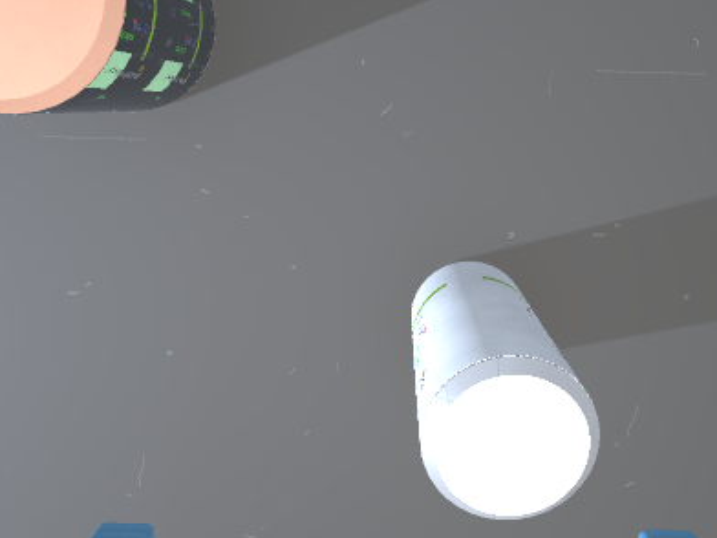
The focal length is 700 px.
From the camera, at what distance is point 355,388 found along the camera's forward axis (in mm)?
341

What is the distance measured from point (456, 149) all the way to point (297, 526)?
20.7cm

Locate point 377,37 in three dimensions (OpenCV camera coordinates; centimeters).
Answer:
(0.9, -9.9, 30.4)

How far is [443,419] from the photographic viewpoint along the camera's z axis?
0.650 ft

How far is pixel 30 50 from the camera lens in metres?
0.20

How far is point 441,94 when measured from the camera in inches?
12.10

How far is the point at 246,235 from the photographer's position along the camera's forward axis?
1.071 feet

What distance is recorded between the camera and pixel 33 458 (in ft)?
1.18

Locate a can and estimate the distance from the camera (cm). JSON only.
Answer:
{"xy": [496, 398], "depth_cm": 19.6}

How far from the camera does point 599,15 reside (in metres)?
0.30

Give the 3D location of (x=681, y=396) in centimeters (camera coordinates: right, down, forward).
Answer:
(15.8, 6.2, 33.3)

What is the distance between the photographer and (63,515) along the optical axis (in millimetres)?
365

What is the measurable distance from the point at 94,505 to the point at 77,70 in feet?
0.80

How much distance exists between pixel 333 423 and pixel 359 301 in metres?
0.07

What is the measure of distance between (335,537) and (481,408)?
0.647ft
